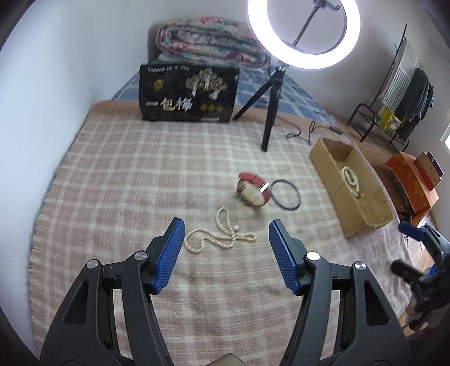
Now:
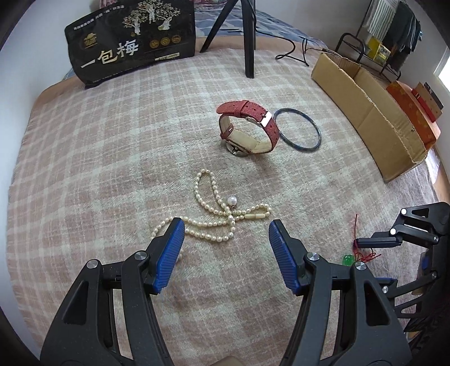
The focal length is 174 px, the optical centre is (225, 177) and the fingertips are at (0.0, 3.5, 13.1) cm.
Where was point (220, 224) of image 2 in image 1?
[226, 238]
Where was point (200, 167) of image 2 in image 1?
[221, 206]
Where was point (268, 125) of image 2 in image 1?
[265, 191]
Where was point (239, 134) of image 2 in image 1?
[247, 191]
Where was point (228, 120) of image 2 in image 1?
[243, 182]
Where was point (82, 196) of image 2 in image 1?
[142, 201]
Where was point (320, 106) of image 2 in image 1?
[307, 180]
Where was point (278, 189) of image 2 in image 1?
[263, 228]
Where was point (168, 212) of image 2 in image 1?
[198, 226]
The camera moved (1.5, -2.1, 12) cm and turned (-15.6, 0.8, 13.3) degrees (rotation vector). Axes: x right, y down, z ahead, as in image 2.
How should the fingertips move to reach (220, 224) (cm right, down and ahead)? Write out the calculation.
In image 1: (226, 238)
Lens distortion: too large to triangulate
Estimated depth ≈ 14.3 cm
Right of the camera = (x - centre x) × depth / focal length = (220 - 225) × 14.3 / 174 = -0.4 cm
Down from the camera = (y - centre y) × depth / focal length = (224 - 177) × 14.3 / 174 = 3.9 cm
From the fingertips = (right, down, depth) - fingertips = (-0.4, 3.9, 14.3) - (0.0, 3.5, 13.1) = (-0.4, 0.4, 1.2) cm
If I closed now, would that point be between the fingertips? maybe
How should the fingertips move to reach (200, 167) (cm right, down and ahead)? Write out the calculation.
In image 1: (221, 206)
Lens distortion: small
With the camera's turn undone = (221, 206) rotated by (15.6, -0.8, -13.3) degrees = (220, 159)
Shift in x = 220 - 200 = 20 px
Pixels from centre = 220 - 225 = -5 px
Depth = (focal length × move right - pixels from centre × move ahead) / shift = (174 × 1.5 - (-5) × 12) / 20 = (261 - (-60)) / 20 = 321 / 20 = 16.1 cm
Right of the camera = (x - centre x) × depth / focal length = (200 - 225) × 16.1 / 174 = -2.3 cm
Down from the camera = (y - centre y) × depth / focal length = (167 - 177) × 16.1 / 174 = -0.9 cm
From the fingertips = (right, down, depth) - fingertips = (-2.3, -0.9, 16.1) - (0.0, 3.5, 13.1) = (-2.3, -4.4, 3.0) cm
If I closed now, would that point be between the fingertips? no
